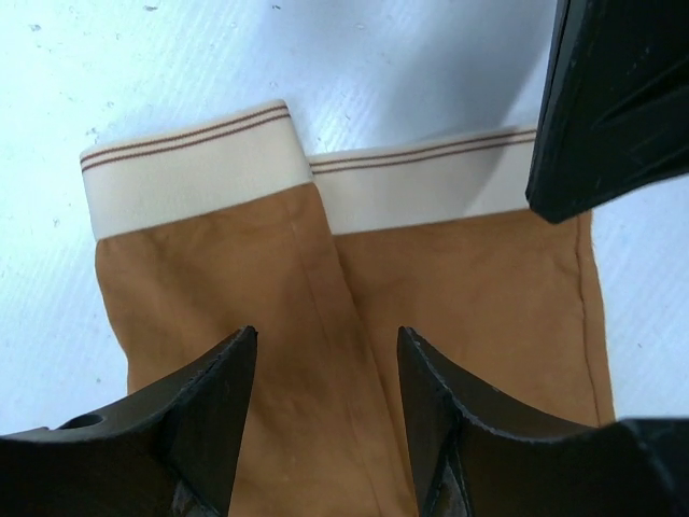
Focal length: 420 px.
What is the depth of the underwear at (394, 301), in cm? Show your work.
Actual span ≈ 21.1 cm
Opposite edges: (118, 341), (596, 272)
Apparent span = sqrt((596 - 118)^2 + (341 - 272)^2) = 483 px
Depth = focal length * actual span / apparent span = 420 * 21.1 / 483 = 18.3 cm
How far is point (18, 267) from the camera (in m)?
0.19
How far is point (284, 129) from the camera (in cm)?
17.8
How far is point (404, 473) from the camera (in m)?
0.19
